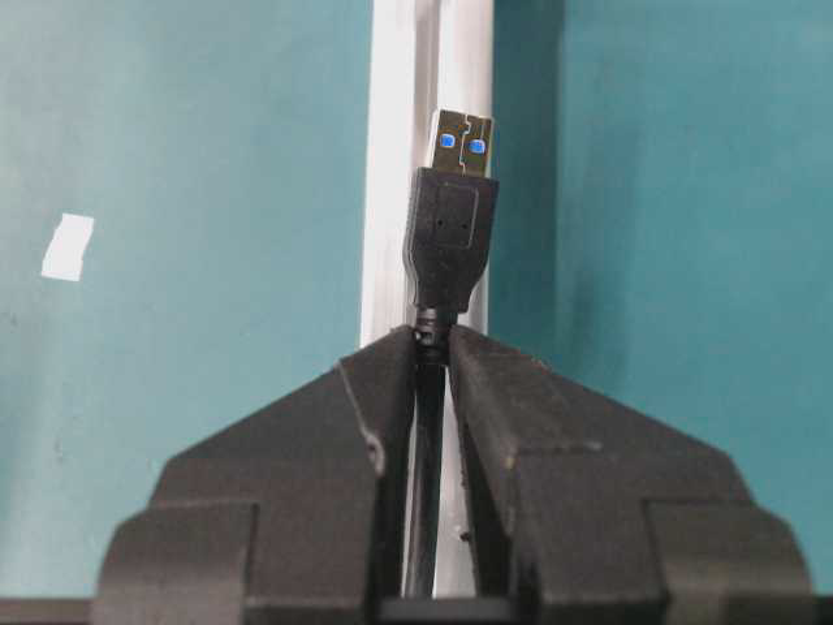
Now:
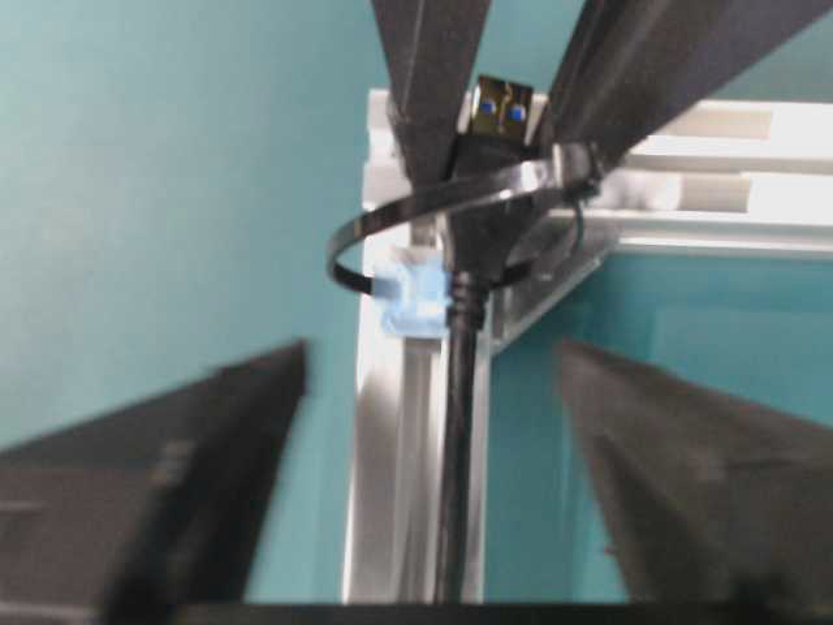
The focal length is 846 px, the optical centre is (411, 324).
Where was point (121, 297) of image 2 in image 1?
out of view
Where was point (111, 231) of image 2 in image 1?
out of view
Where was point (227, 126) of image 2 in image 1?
out of view
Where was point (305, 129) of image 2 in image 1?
out of view
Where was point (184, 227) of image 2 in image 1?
out of view
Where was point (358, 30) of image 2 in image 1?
out of view
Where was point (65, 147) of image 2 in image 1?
out of view
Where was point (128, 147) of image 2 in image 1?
out of view
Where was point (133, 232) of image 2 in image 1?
out of view
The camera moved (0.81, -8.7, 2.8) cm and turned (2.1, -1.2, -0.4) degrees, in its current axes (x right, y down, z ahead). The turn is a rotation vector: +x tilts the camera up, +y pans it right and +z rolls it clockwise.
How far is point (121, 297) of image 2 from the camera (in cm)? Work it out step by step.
Match in image 1: out of view, so can't triangulate
Depth by eye ≈ 21.8 cm
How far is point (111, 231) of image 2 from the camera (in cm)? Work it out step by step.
Match in image 1: out of view, so can't triangulate
Depth by eye ≈ 22.2 cm
